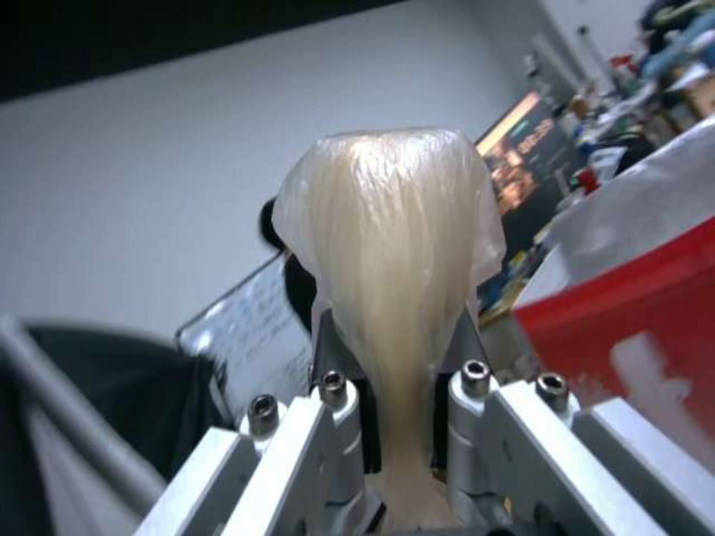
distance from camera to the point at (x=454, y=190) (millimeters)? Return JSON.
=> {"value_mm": 119}
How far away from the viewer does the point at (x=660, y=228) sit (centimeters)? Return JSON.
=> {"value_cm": 39}
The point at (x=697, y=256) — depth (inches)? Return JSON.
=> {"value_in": 8}
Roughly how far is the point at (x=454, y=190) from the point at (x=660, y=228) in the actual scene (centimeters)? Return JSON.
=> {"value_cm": 40}
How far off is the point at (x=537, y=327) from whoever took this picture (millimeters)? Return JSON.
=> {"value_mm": 302}
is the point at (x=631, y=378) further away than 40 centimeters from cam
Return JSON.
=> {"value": false}
